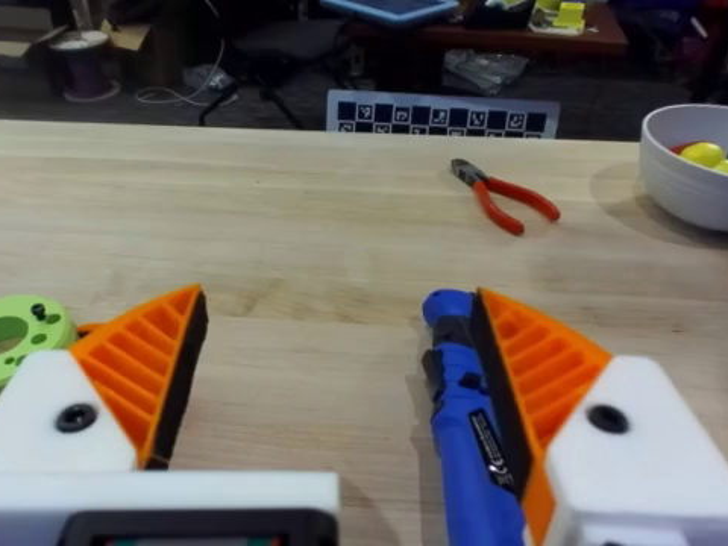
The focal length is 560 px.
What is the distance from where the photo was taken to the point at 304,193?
0.54 m

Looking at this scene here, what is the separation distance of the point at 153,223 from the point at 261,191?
0.11 metres

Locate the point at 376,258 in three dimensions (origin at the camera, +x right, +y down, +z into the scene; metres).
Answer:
(0.010, -0.012, 0.465)

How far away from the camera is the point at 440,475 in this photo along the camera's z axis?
31.5 cm

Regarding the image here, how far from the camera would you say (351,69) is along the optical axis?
10.010 ft

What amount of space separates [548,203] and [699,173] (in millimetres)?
116

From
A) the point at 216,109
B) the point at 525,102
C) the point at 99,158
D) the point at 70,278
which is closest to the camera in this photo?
the point at 70,278

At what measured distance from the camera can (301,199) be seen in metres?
0.53

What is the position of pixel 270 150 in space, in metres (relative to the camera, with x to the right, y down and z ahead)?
(-0.103, -0.135, 0.605)

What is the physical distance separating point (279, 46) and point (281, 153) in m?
1.96

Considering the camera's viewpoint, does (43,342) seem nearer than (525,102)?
Yes

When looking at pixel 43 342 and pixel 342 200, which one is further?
pixel 342 200

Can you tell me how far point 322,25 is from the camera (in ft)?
8.52

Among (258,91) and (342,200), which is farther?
(258,91)

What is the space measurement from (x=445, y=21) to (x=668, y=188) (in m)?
1.03

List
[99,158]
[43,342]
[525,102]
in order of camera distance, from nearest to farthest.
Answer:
[43,342], [99,158], [525,102]

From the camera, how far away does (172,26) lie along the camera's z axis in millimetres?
3108

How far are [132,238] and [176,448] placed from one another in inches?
8.75

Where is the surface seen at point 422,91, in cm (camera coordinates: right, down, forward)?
(16.9, -53.3, 163.4)

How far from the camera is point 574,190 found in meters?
0.56

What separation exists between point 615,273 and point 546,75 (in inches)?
122.42

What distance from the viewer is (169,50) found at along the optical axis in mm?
3144

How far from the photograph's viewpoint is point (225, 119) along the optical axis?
284.6 cm
